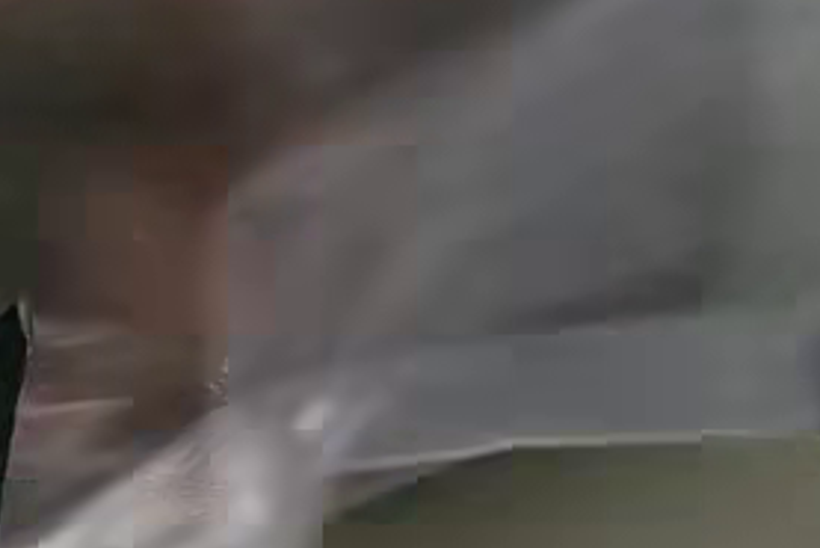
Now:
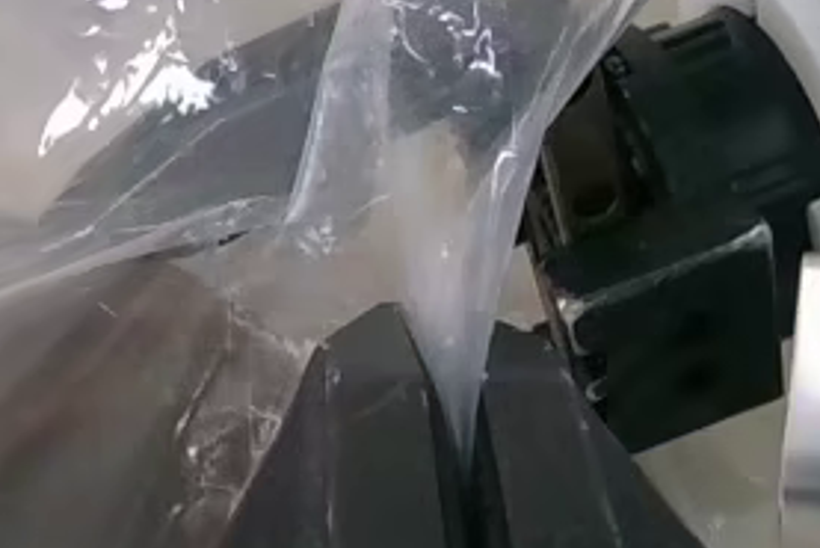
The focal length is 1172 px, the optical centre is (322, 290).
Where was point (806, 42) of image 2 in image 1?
out of view
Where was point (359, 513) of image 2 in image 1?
on the gripper
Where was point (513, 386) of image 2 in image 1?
on the gripper
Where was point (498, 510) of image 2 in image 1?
on the gripper
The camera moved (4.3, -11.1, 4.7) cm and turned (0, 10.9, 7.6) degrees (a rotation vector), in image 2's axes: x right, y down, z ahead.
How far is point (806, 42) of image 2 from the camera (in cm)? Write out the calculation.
Match in image 1: out of view, so can't triangulate
Depth by eye: about 13.9 cm
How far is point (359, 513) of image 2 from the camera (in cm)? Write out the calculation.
Match in image 1: it moves with the camera, so can't triangulate
Depth by eye: about 6.9 cm
